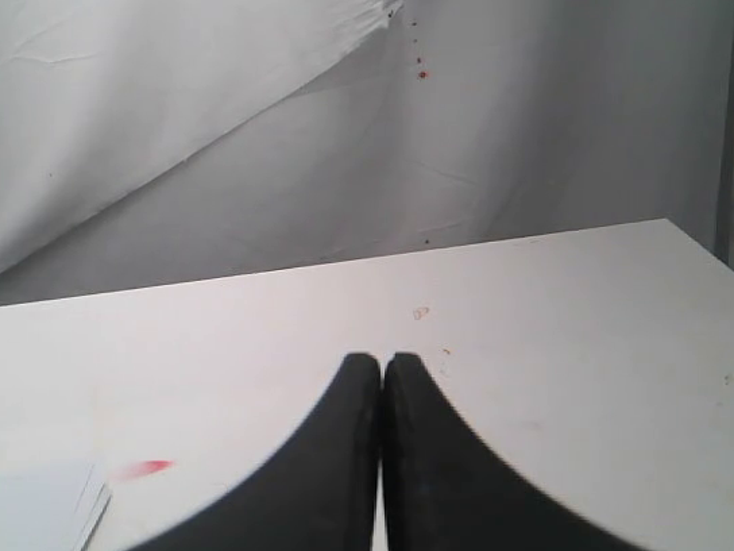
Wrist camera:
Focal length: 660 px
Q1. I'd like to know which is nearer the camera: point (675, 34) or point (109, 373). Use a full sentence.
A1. Of point (109, 373) and point (675, 34), the one nearer the lens is point (109, 373).

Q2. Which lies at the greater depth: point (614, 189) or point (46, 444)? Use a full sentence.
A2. Depth comparison of point (614, 189) and point (46, 444): the farther is point (614, 189).

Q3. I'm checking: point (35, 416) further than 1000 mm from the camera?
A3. No.

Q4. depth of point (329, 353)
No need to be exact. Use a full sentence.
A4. From the viewpoint of this photo, point (329, 353) is 552 mm away.

